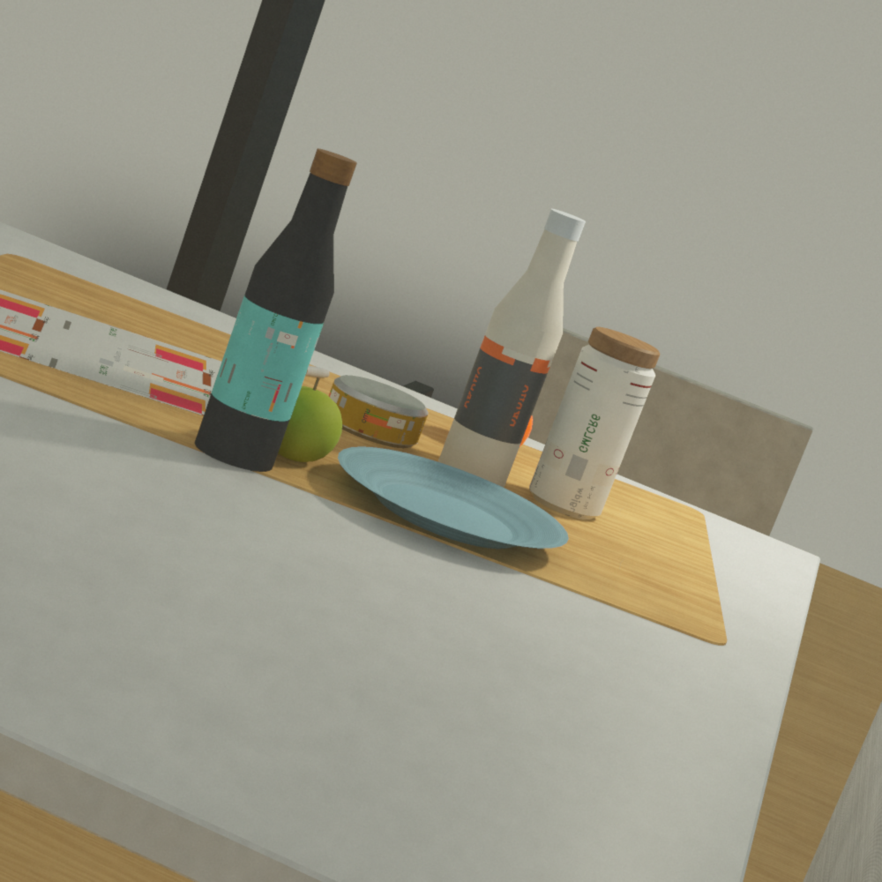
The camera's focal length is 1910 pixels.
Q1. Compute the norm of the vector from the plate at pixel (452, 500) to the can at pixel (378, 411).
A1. around 0.14 meters

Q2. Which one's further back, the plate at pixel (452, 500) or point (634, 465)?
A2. point (634, 465)

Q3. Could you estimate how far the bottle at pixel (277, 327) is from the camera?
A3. around 1.35 meters

